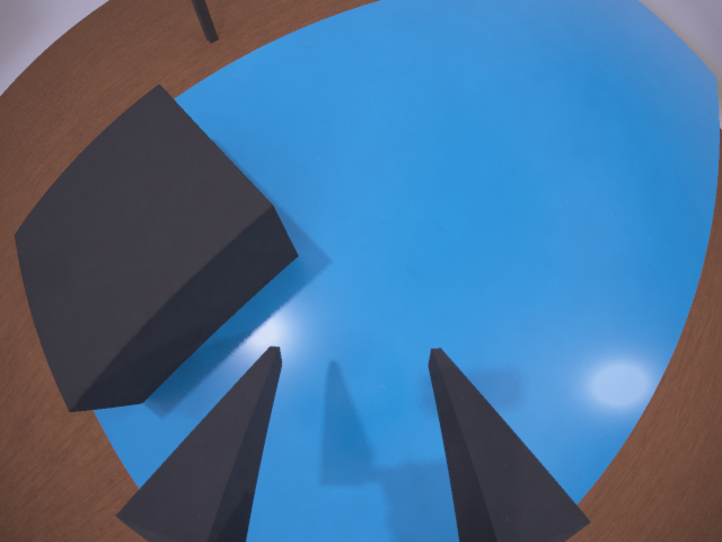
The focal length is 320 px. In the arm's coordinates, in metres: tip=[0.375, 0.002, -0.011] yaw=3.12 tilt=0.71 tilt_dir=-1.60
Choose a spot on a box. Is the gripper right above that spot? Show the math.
Box: pixel (143, 254)
Going straight down, the gripper lands at: (354, 357)
Gap right in the image ~ -0.122 m
Gap up in the image ~ 0.048 m
Image right, in the arm's axes = (cos(yaw), sin(yaw)) = (cos(3.12), sin(3.12)) = (-1.000, 0.022)
Image up, in the arm's axes = (-sin(yaw), cos(yaw)) = (-0.022, -1.000)
Move = gap right * image right + gap up * image up = -0.122 * (-1.000, 0.022) + 0.048 * (-0.022, -1.000) = (0.121, -0.051) m
Goal = tip + move = (0.375, 0.002) + (0.121, -0.051) = (0.496, -0.049) m
Length of the move = sqrt(0.121**2 + (-0.051)**2) = 0.131 m
Lined up (within 0.02 m)? 0.131 >= 0.02, so no
